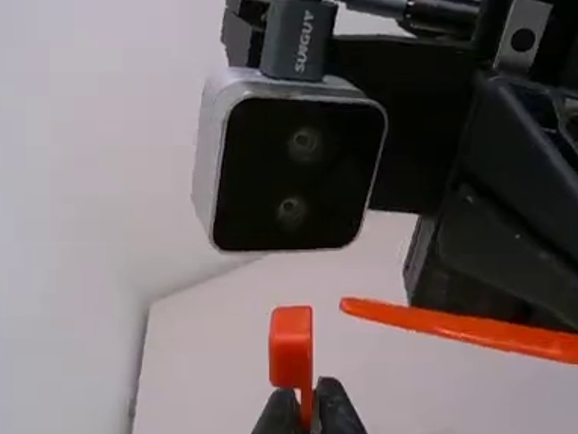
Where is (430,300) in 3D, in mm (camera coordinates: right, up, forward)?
(38, -23, 160)

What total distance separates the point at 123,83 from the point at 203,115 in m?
0.748

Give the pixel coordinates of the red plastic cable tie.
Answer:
[292,347]

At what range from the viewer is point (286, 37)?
135mm

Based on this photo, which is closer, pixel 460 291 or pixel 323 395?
pixel 323 395

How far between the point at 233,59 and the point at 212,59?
0.720m

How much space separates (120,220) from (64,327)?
0.244m

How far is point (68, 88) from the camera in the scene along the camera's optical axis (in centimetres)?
83.2

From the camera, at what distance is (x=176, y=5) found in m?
0.804

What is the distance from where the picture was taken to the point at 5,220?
693 millimetres

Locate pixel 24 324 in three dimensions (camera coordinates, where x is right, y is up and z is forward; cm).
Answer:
(-28.3, -11.5, 64.2)

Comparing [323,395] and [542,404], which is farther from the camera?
[542,404]

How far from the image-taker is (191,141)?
2.919 feet

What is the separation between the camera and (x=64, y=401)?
0.651 m

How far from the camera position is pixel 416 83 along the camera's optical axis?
0.154m

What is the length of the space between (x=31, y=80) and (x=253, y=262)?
17.05 inches

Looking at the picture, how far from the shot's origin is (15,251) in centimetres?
68.6

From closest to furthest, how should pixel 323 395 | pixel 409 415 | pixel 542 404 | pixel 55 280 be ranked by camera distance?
pixel 323 395, pixel 542 404, pixel 409 415, pixel 55 280
